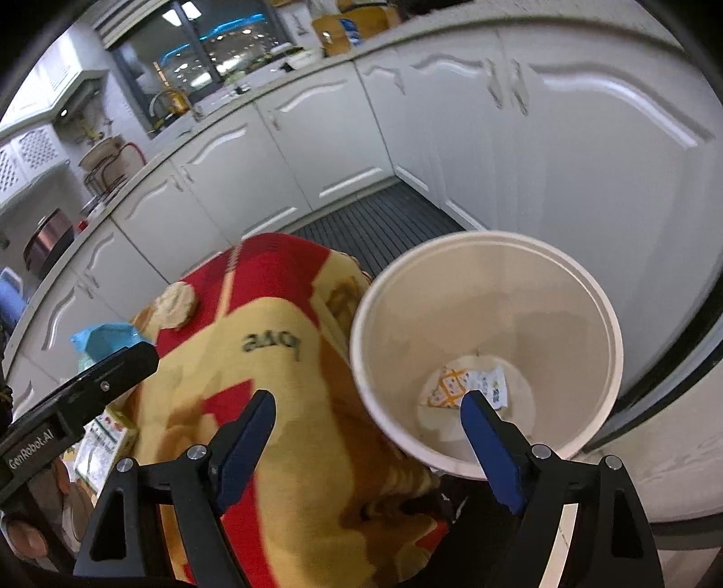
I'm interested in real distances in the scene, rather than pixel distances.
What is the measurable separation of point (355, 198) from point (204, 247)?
831 millimetres

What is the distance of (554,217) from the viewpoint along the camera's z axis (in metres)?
0.43

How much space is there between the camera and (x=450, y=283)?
0.34m

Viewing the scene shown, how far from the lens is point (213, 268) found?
325mm

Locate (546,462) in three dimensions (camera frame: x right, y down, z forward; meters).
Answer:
(0.054, 0.041, 0.061)

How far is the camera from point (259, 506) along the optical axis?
5.24 inches

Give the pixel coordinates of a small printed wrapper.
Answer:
(465, 385)

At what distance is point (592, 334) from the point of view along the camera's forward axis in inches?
8.54

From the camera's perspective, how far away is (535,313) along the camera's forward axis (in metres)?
0.32

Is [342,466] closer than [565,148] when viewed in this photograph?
Yes

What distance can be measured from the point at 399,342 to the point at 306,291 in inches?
5.07

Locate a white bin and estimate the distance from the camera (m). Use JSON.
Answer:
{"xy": [488, 271], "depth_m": 0.325}

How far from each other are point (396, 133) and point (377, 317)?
101.3cm

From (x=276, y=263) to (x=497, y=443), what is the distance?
269 mm

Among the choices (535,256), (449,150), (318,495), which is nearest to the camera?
(318,495)

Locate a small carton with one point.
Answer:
(105,447)

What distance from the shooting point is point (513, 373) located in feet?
1.34

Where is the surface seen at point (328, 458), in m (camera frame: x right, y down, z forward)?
(-0.024, 0.092, 0.172)

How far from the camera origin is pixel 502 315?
37.2 centimetres

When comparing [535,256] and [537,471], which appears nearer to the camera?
[537,471]
